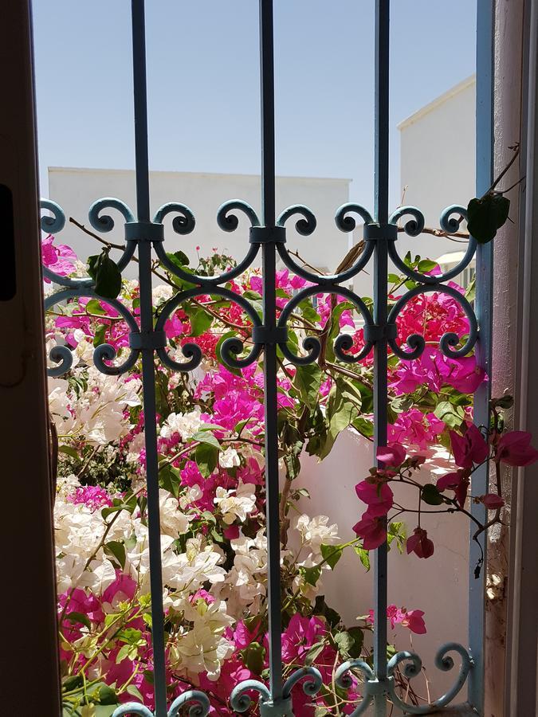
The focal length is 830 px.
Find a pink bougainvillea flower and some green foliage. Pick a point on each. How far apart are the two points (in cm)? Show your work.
Pink bougainvillea flower: pixel (403, 618), depth ~ 103.7 cm
Green foliage: pixel (487, 216), depth ~ 84.6 cm
Gap across the image ~ 47.5 cm
Depth gap = 103.7 - 84.6 = 19.1 cm
Straight-line distance = sqrt(gap across the image**2 + depth gap**2) = sqrt(47.5**2 + 19.1**2) = 51.2 cm
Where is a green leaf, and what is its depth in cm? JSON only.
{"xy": [339, 412], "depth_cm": 104.1}
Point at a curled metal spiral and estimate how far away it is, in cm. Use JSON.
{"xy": [194, 348], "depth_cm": 81.8}
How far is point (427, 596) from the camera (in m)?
1.114
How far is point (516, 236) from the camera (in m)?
0.864
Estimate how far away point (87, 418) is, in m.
1.148
